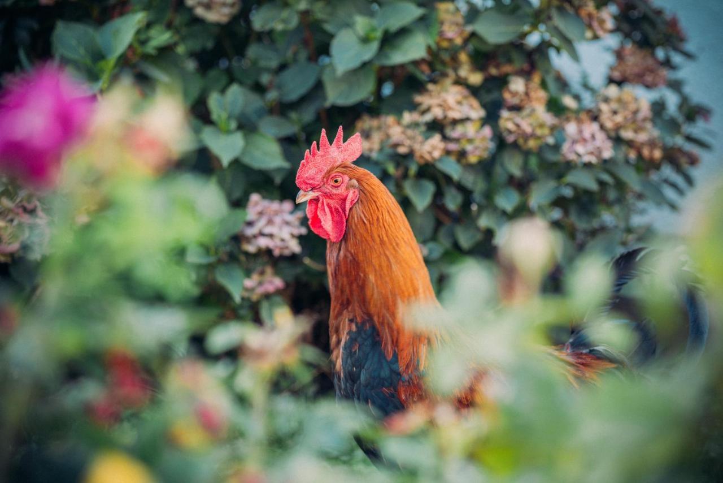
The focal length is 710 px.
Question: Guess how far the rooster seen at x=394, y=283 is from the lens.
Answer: 27.2 in.

